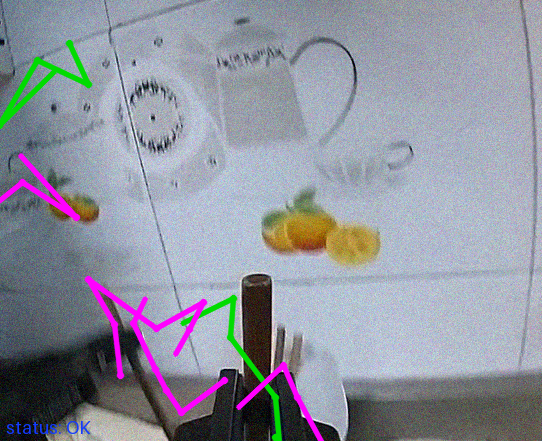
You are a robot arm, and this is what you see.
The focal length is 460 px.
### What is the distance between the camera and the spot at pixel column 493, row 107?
30.9 centimetres

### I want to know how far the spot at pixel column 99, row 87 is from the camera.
38.0 centimetres

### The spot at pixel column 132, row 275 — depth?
44.6 centimetres

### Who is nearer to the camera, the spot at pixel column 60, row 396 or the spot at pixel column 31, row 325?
The spot at pixel column 60, row 396

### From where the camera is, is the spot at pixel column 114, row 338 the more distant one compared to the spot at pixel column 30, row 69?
No

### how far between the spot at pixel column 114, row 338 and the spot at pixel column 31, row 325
35.0 centimetres

